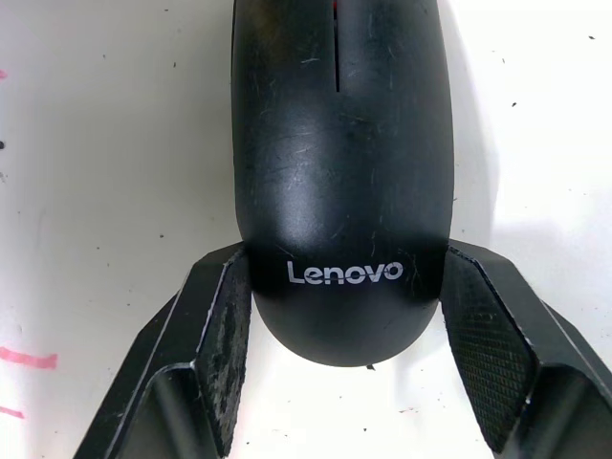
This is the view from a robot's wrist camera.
Prompt: What depth would a depth sensor at the camera report for pixel (491, 259) in cm? Just the number.
Response: 7.6

Prompt: depth from camera for pixel (335, 248)
Answer in cm. Just the number.
Response: 8.1

Prompt: How far apart, point to point, are pixel (304, 97) and pixel (446, 242) in cm? Just the number.
Response: 4.8

Prompt: What distance is pixel (428, 251) from the camera at in cm? Just the number.
Response: 8.6

